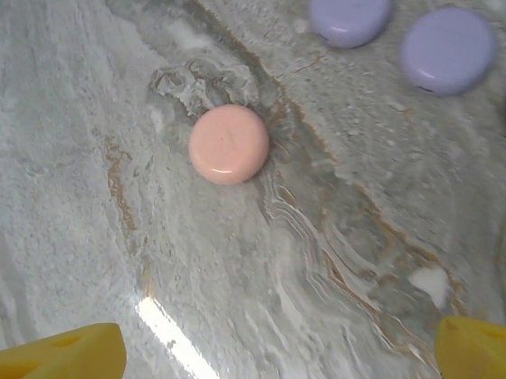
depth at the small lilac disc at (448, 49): 19 cm
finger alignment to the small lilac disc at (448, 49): 9 cm to the right, 7 cm up
